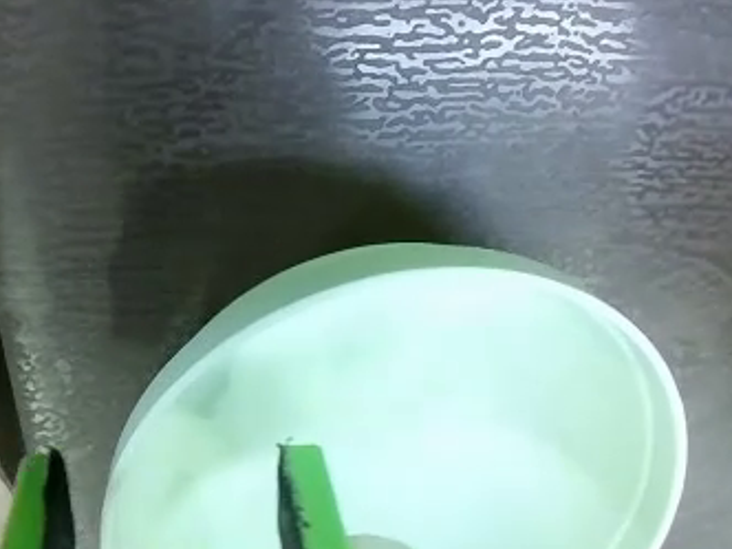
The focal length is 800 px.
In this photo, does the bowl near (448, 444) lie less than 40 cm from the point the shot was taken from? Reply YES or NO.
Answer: YES.
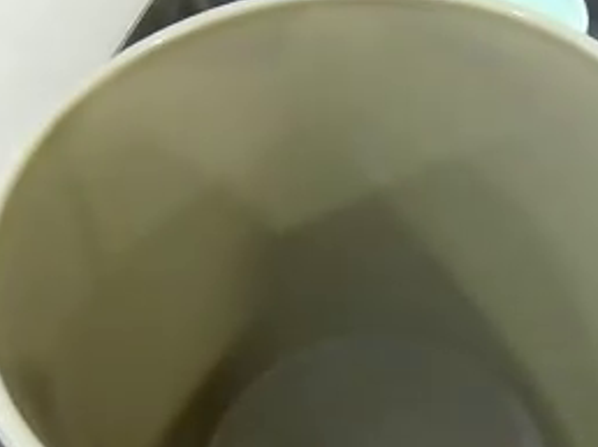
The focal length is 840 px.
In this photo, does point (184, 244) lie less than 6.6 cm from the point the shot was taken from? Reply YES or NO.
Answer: NO.
